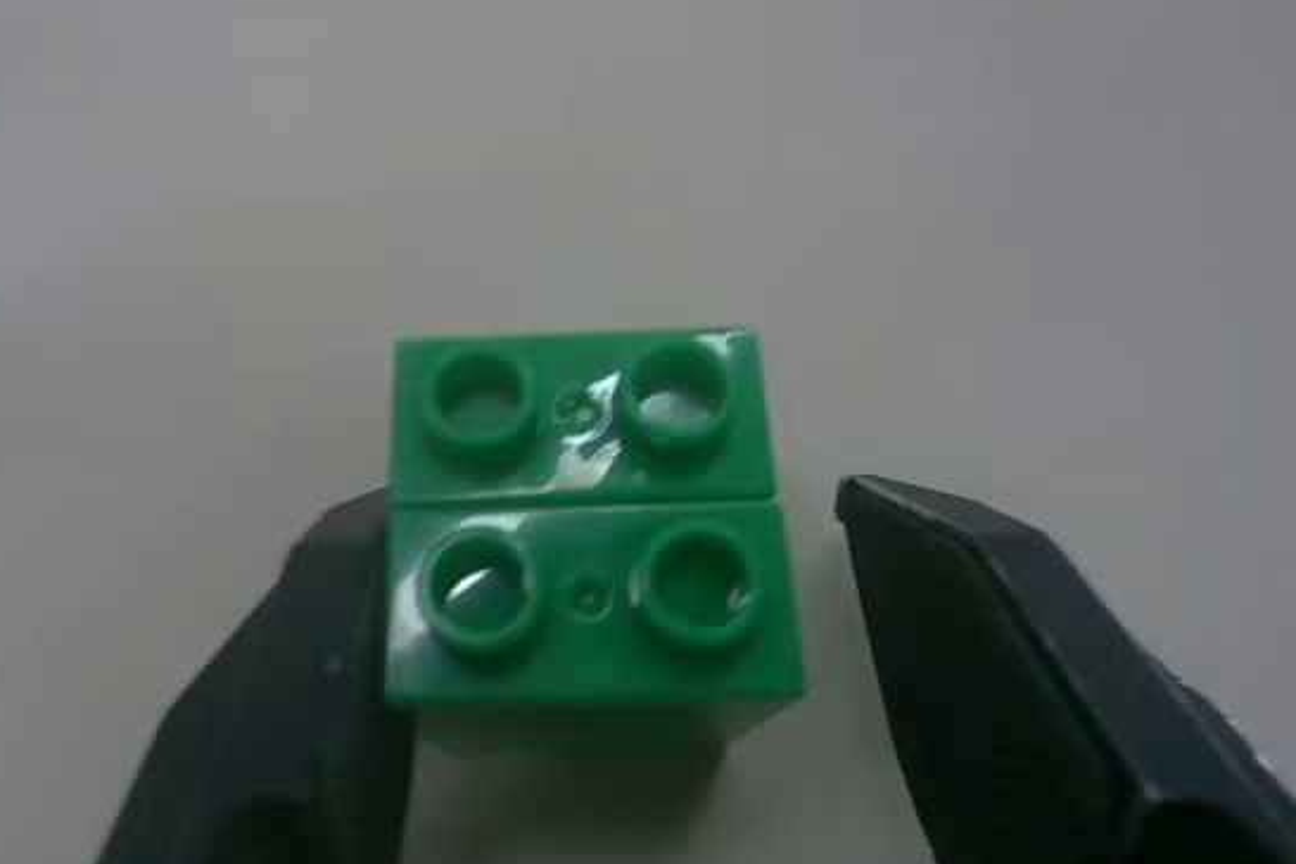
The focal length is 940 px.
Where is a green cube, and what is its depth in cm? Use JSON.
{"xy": [592, 540], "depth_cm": 7.7}
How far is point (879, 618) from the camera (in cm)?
8.7
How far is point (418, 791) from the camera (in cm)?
8.9
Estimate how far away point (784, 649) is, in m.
0.071
